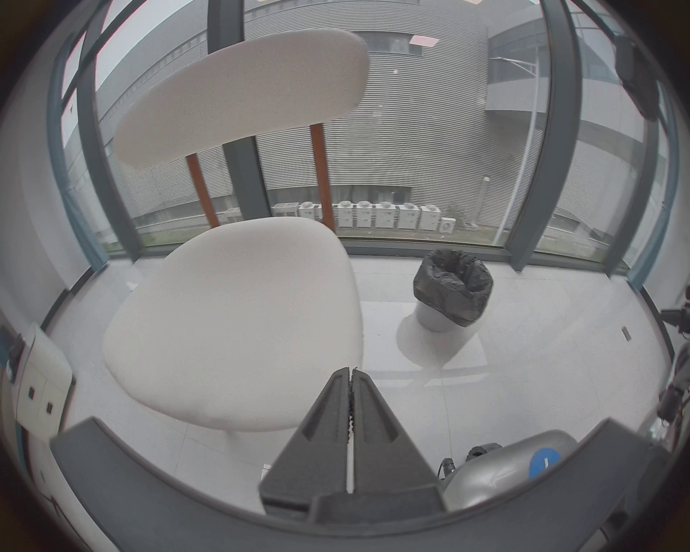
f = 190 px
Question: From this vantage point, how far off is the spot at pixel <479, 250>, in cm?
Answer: 96.0 cm

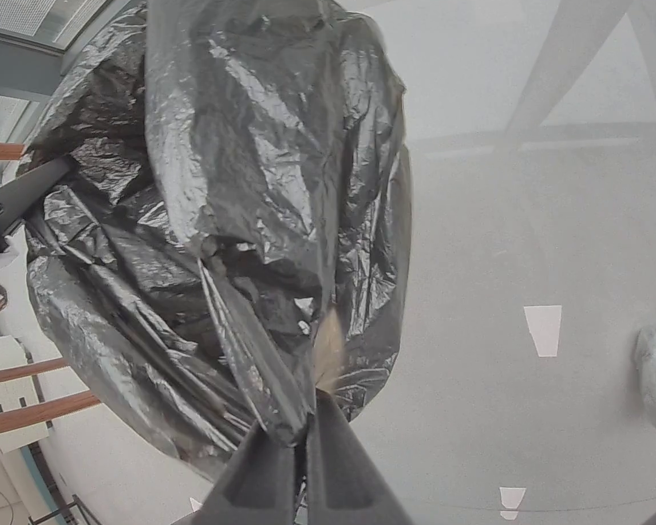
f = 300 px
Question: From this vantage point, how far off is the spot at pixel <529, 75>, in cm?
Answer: 24.9 cm

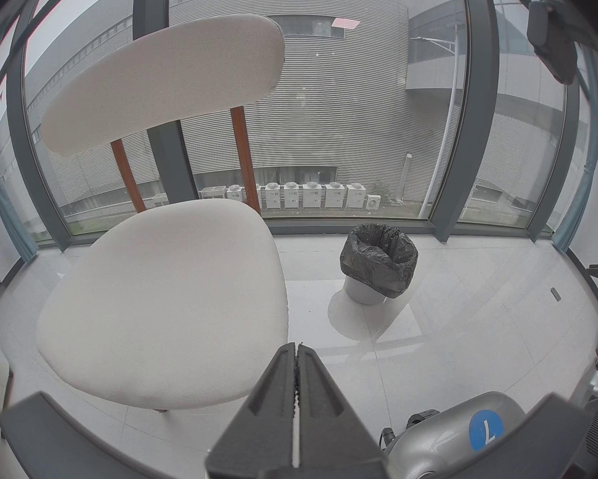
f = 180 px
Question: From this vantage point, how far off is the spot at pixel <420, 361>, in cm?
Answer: 47.8 cm

